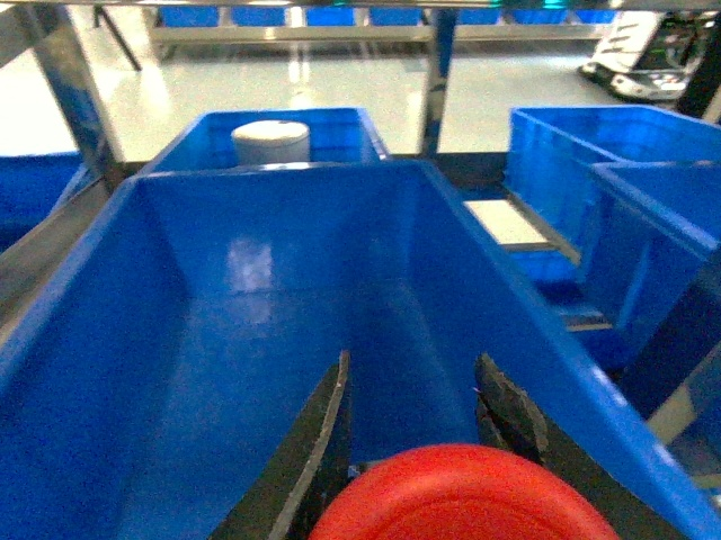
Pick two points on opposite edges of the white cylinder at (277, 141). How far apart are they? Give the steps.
Physical span ≈ 13.8 cm
Edge pixels: (235, 144), (309, 139)
Span in the image = sqrt((309 - 235)^2 + (144 - 139)^2) = 74 px
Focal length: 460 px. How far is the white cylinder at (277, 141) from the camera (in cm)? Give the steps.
Depth = focal length * physical span / span in the image = 460 * 13.8 / 74 = 85.8 cm
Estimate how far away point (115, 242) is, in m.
0.432
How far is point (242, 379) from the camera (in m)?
0.498
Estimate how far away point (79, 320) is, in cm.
35.0
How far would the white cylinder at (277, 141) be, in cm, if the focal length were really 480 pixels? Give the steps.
Depth = focal length * physical span / span in the image = 480 * 13.8 / 74 = 89.5 cm
